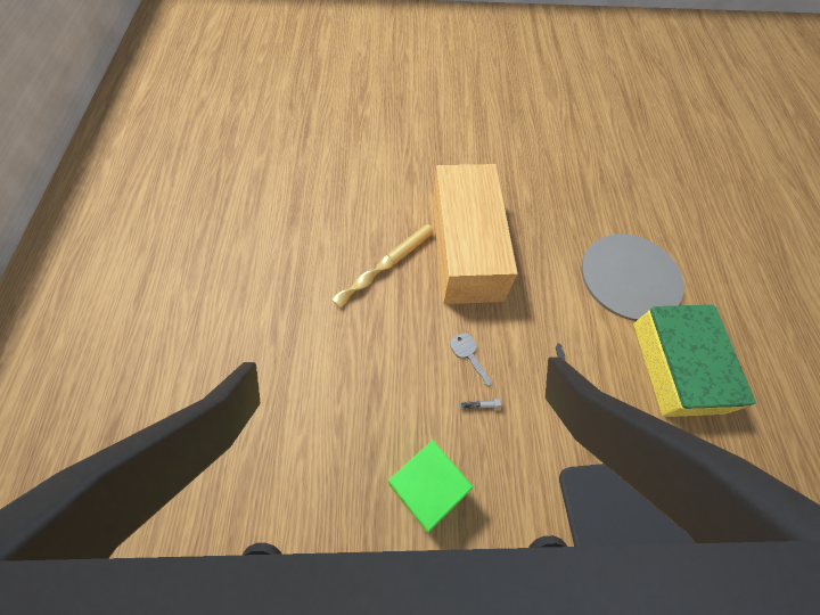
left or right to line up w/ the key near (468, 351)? right
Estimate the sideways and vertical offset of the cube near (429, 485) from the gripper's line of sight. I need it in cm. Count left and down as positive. (-1.8, +13.0)
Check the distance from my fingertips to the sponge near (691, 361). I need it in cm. 30.1
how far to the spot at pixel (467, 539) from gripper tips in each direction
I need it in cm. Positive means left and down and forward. (-4.6, +18.2, +12.6)
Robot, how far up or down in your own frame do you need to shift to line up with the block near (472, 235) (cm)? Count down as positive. -2.5
